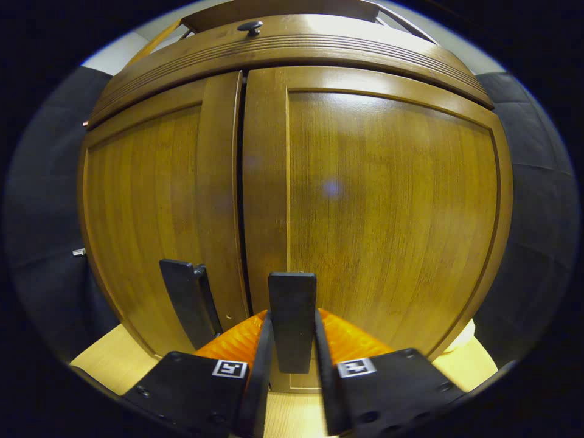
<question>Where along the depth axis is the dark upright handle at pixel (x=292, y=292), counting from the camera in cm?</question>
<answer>The dark upright handle at pixel (x=292, y=292) sits about 11.2 centimeters away.</answer>
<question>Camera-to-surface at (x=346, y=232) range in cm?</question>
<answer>Maybe 14.3 centimeters.</answer>
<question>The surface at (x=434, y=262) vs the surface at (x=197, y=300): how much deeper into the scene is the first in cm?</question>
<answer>2.1 centimeters farther.</answer>
